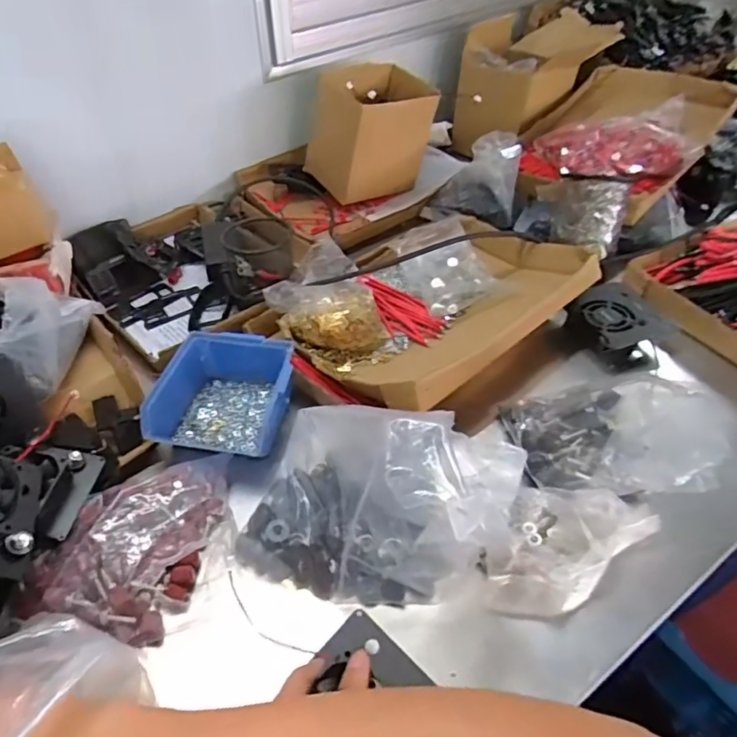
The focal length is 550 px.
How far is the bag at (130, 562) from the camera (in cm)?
46.5
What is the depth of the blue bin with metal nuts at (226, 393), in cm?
57.3
